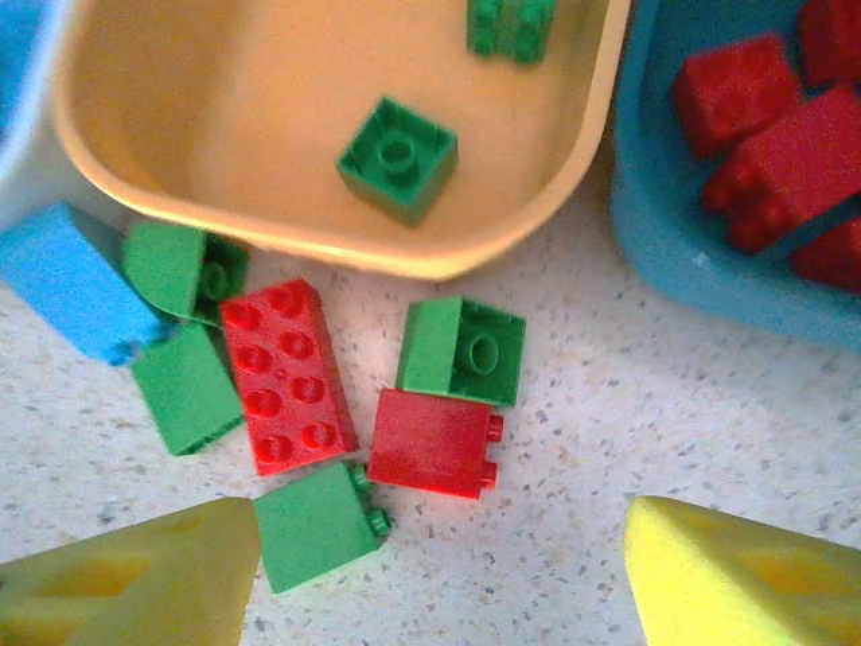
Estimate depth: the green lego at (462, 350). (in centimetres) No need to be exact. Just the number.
17

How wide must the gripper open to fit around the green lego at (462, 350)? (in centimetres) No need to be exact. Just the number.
4

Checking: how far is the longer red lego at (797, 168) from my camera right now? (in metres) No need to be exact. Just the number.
0.16

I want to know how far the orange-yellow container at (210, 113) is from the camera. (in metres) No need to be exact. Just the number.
0.21

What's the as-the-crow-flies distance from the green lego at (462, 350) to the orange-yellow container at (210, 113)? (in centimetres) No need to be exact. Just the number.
14

